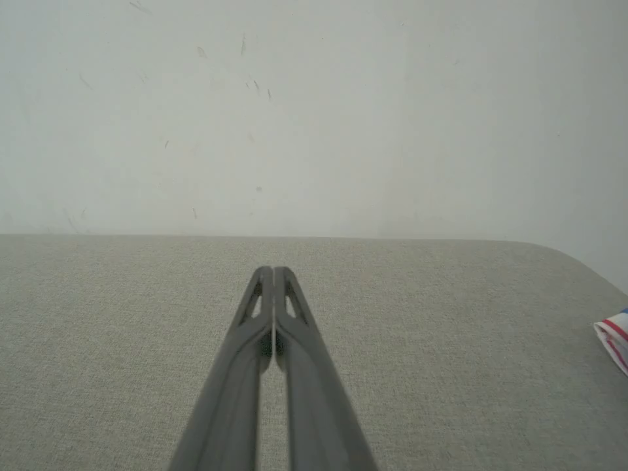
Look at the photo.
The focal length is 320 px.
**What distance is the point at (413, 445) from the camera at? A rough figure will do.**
About 21 cm

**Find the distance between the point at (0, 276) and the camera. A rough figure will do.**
About 35 cm

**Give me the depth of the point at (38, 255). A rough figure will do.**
About 40 cm

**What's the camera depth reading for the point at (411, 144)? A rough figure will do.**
About 53 cm

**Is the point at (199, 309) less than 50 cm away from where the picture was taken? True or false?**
True

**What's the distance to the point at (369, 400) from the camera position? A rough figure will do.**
About 23 cm

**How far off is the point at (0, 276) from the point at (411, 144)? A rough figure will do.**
About 60 cm

